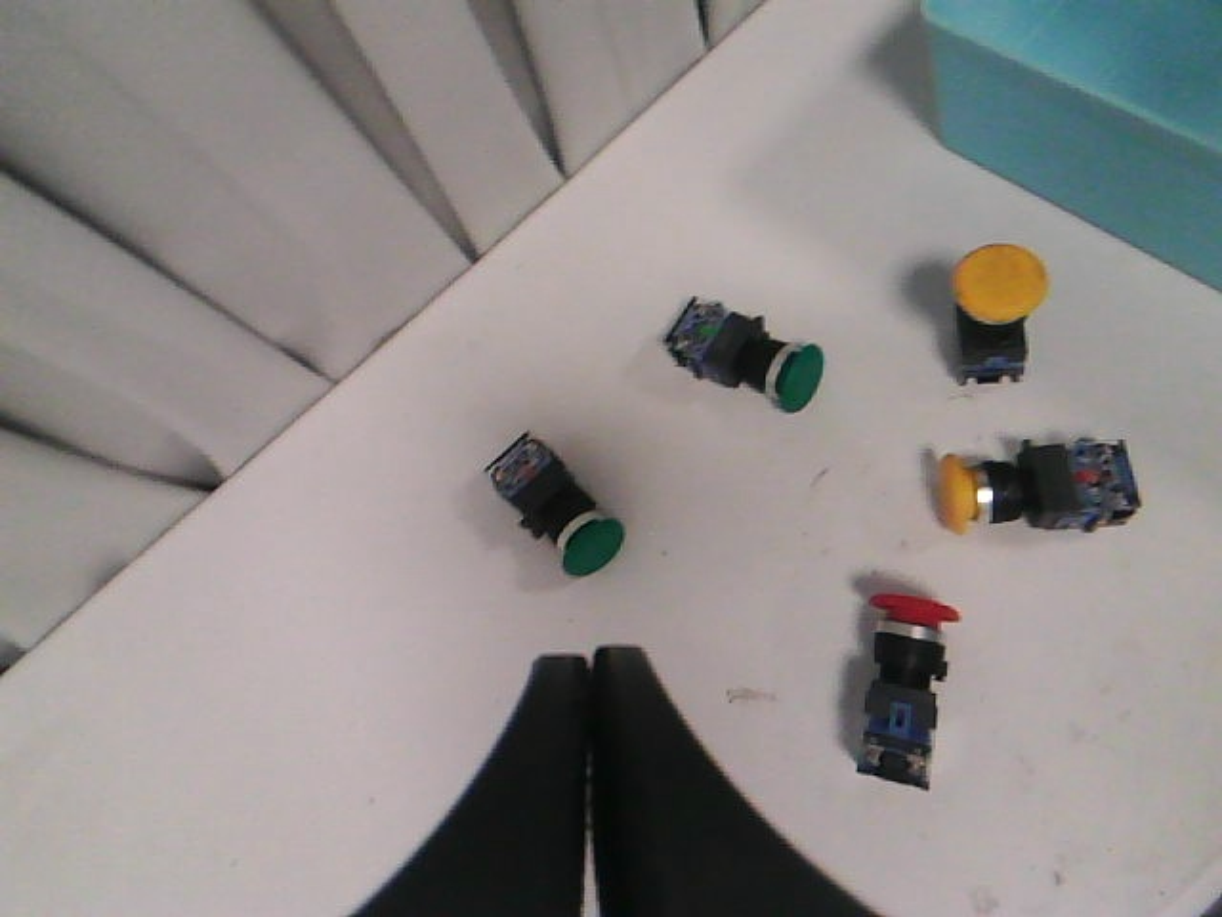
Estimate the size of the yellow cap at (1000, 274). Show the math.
Actual span ≈ 3.6 cm
Edge pixels: (1000, 245), (1000, 323)
Span in the image = 323 - 245 = 78 px
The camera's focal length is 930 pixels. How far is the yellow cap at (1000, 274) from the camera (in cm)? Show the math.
Distance from the camera = focal length × actual span / span in the image = 930 × 3.6 / 78 = 42.9 cm
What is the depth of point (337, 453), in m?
0.58
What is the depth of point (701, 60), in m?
0.61
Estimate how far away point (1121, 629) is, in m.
0.42
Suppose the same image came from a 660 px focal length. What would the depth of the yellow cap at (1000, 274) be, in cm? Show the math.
Distance from the camera = focal length × actual span / span in the image = 660 × 3.6 / 78 = 30.5 cm
